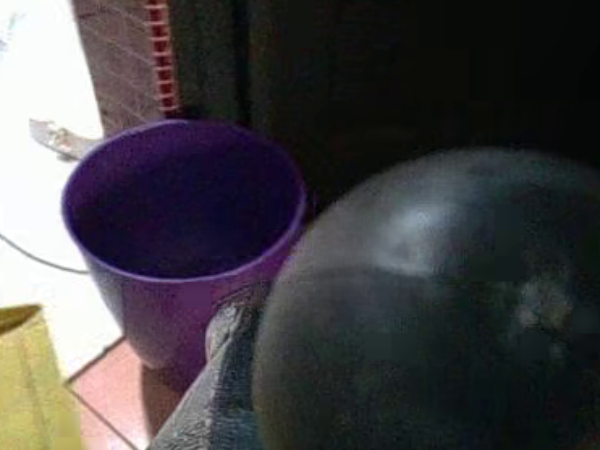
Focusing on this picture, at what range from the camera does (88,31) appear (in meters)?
0.898

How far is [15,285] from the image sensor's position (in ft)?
3.546

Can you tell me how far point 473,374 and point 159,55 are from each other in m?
0.830

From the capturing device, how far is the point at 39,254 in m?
1.128

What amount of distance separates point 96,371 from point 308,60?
547 mm

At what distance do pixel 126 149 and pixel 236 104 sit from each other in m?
0.191

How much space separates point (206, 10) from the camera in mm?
847

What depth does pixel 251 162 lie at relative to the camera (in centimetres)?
85.9

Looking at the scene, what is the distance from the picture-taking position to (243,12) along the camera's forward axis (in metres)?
0.865

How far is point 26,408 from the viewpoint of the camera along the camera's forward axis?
0.643 meters

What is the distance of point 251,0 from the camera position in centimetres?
85.3

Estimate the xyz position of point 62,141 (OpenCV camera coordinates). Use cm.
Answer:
(-44.4, -15.3, 125.3)

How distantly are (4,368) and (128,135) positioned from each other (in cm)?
31.7

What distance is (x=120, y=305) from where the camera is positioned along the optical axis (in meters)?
0.745

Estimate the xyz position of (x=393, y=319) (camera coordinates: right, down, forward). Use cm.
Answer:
(0.9, 0.9, 6.3)

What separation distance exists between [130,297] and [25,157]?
70.9 centimetres

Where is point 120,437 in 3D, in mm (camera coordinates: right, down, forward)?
(-248, 295, 893)
